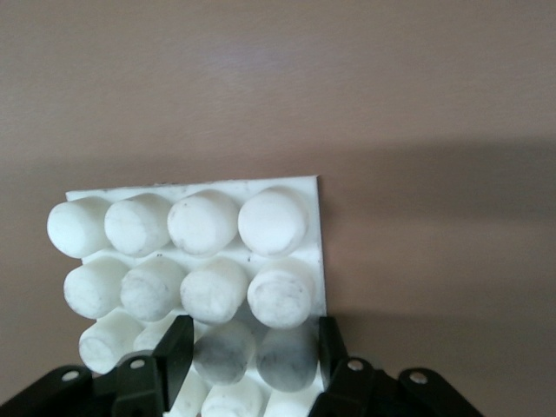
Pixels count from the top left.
the spot at 220,340 z-depth = 0.147 metres
estimated depth of the spot at 232,27 = 0.139 metres
estimated depth of the spot at 261,49 = 0.139 metres
the spot at 116,60 ↔ the spot at 431,220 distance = 0.158 metres
est. distance the spot at 232,27 to the spot at 62,373 = 0.141 metres
